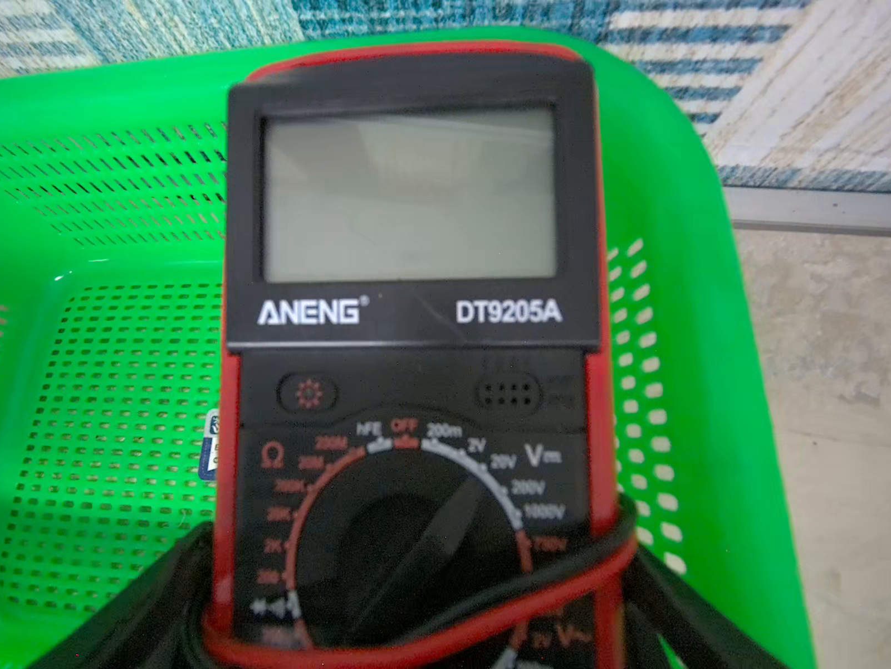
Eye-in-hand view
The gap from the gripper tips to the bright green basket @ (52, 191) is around 24.4 centimeters.
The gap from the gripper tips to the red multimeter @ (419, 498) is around 2.7 centimeters.
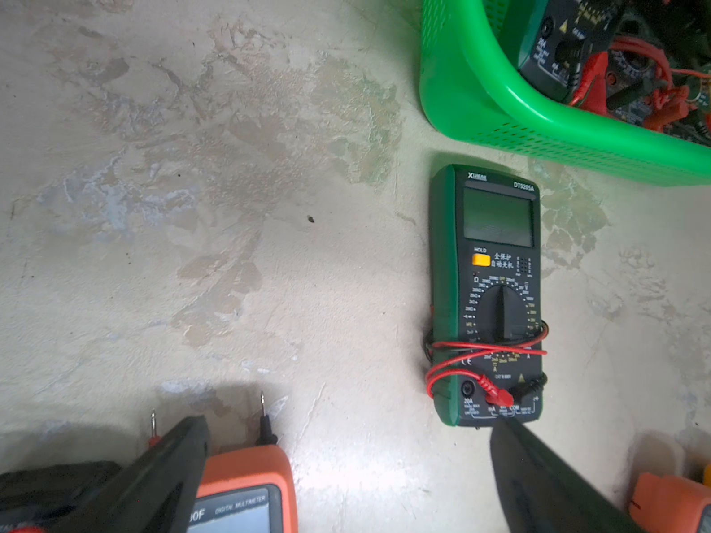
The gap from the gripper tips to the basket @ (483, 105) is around 17.6 centimeters.
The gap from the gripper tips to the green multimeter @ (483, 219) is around 16.8 centimeters.
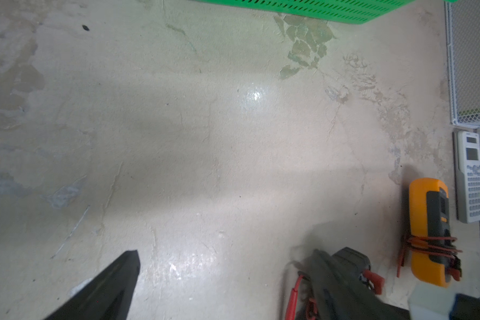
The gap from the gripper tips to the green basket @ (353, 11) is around 30.7 centimeters.
